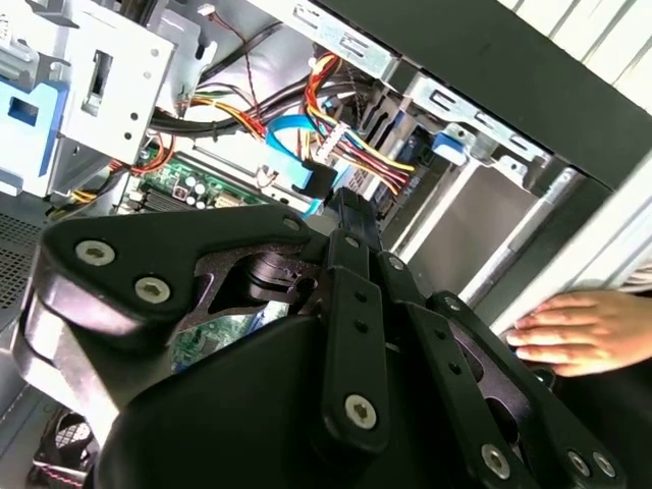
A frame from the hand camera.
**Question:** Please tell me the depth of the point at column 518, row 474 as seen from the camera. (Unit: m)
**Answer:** 0.067 metres

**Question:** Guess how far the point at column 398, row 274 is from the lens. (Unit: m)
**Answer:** 0.128 metres

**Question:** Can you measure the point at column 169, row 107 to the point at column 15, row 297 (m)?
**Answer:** 0.166 metres

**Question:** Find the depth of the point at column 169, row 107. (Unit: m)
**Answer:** 0.279 metres

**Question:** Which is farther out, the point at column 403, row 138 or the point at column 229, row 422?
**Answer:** the point at column 403, row 138

